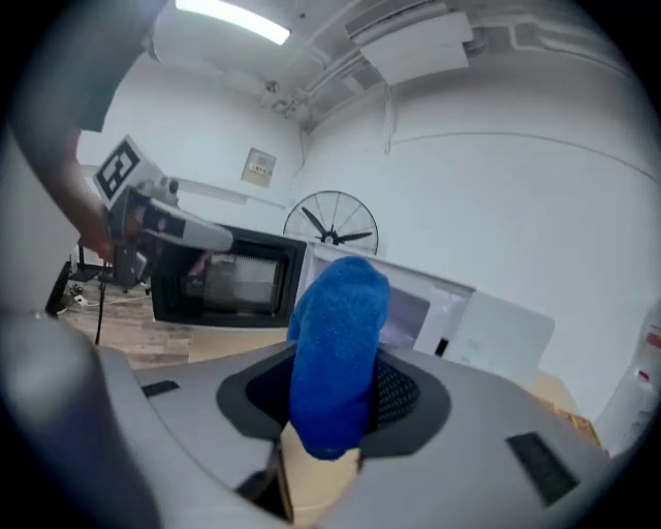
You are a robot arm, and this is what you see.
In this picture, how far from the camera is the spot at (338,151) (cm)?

Around 182.6 centimeters.

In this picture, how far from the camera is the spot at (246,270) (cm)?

Around 33.0 centimeters.

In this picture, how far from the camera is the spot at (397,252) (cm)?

Around 119.4 centimeters.

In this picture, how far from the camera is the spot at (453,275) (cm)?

Around 87.2 centimeters.

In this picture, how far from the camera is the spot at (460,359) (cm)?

Around 11.4 centimeters.

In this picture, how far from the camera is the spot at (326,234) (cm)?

Around 122.4 centimeters.

